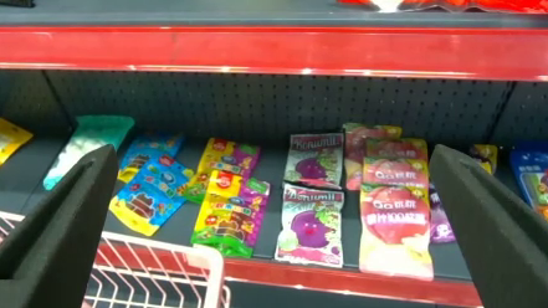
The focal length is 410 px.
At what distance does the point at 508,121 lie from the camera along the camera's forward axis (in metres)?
0.774

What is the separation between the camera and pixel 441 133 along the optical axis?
2.670 ft

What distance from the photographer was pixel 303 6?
1.253 ft

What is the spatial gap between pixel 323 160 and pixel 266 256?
230 mm

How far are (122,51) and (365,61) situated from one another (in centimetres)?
22.6

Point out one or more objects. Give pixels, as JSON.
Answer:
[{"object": "pink wire cart", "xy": [147, 306]}]

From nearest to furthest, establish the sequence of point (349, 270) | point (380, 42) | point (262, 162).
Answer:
point (380, 42)
point (349, 270)
point (262, 162)

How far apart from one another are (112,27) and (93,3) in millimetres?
67

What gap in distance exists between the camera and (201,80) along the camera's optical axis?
796 mm

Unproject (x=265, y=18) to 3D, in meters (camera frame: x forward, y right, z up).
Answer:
(0.367, -0.008, 0.121)

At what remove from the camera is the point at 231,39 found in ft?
1.198

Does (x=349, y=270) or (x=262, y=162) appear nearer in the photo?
(x=349, y=270)

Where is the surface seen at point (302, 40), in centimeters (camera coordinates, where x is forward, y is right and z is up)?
(35.7, 2.5, 9.8)

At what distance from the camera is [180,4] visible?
0.401m

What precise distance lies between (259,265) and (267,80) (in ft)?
1.151

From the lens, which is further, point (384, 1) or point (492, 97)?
point (492, 97)

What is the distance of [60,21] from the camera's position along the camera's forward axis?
38.9cm

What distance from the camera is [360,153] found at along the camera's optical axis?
790 millimetres
